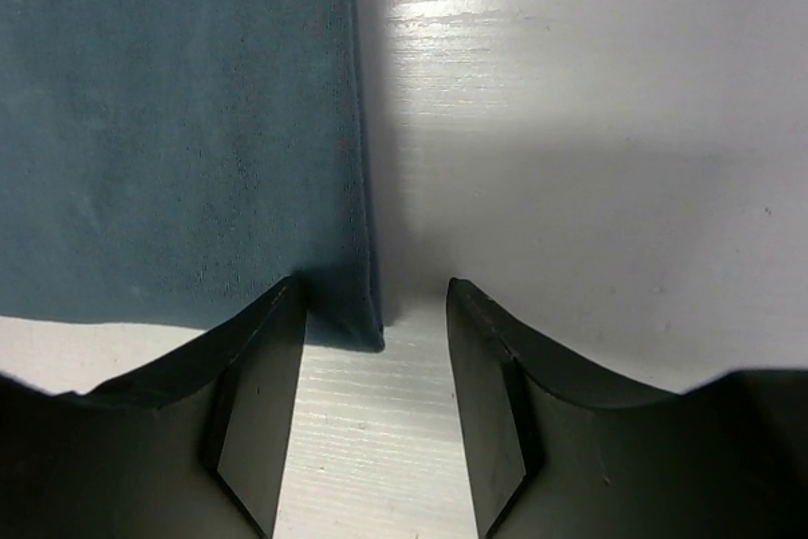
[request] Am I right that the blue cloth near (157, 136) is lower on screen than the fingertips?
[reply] No
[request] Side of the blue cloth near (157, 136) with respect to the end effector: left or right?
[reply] Left
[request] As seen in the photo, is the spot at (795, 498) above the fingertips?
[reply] No
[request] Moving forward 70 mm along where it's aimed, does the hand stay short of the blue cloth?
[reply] No
